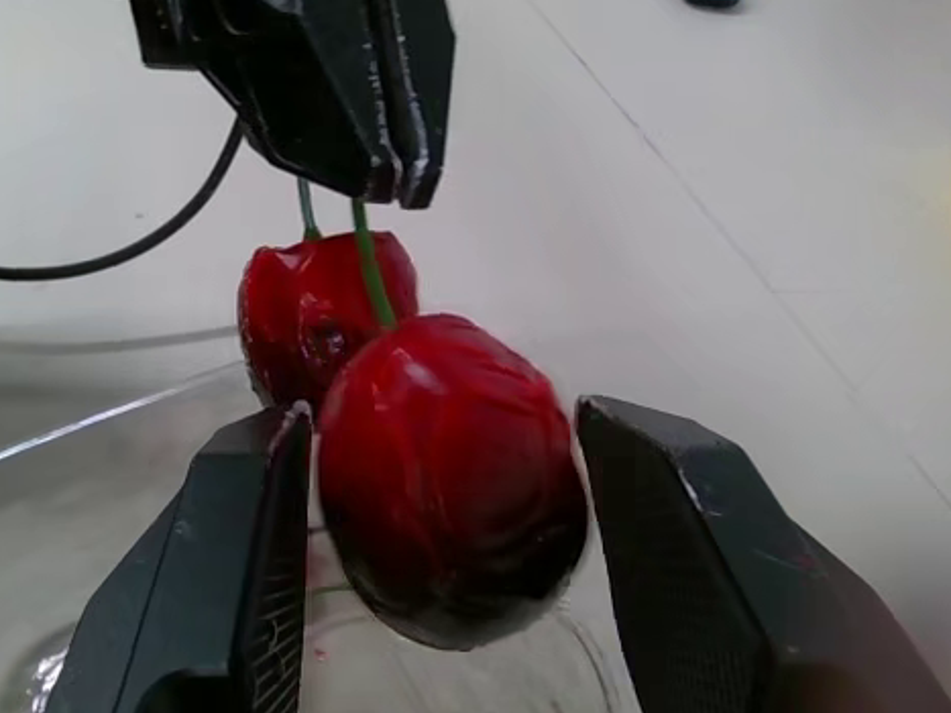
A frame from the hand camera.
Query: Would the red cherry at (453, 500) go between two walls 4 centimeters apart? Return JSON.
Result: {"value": true}
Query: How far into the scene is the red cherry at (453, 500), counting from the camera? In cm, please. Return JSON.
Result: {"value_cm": 7.5}
